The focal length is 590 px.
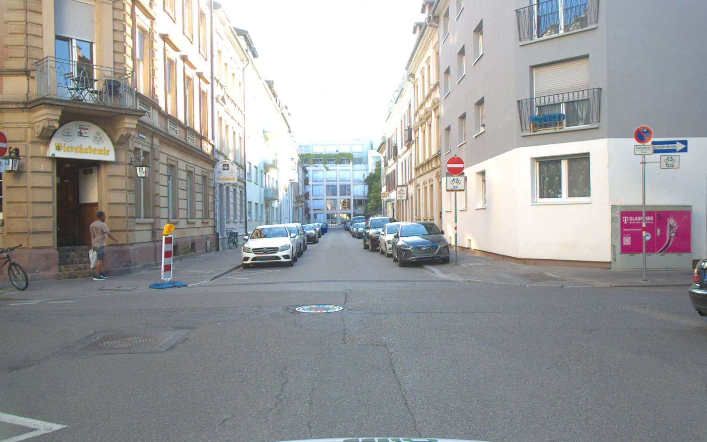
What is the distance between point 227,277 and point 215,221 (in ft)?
43.7

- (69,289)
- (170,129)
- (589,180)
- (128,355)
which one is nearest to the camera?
(128,355)

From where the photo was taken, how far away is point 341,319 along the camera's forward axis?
344 inches

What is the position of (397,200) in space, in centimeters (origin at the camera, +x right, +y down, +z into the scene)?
(351, -149, 5424)

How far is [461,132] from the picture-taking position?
26.6 meters

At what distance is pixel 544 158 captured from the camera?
17.7 m

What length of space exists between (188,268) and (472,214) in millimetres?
11328

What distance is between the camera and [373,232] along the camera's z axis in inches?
1242

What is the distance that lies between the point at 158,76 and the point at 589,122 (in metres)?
14.1

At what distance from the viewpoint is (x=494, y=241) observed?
21.0 meters

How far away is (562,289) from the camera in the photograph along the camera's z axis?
41.2 feet

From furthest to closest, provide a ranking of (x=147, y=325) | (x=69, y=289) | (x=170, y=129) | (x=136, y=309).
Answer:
1. (x=170, y=129)
2. (x=69, y=289)
3. (x=136, y=309)
4. (x=147, y=325)

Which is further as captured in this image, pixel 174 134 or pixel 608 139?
pixel 174 134

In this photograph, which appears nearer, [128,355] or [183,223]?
[128,355]

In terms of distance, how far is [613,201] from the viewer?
16135mm

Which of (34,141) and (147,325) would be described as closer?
(147,325)

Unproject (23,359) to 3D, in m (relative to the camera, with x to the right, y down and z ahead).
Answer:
(-3.85, 1.55, 6.81)

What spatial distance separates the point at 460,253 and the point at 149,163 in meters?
12.7

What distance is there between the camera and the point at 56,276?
1596 cm

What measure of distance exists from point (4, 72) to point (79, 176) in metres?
3.61

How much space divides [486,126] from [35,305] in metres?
15.7

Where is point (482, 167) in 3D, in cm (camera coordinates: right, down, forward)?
(466, -179, 2253)

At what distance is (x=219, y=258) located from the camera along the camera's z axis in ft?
84.3
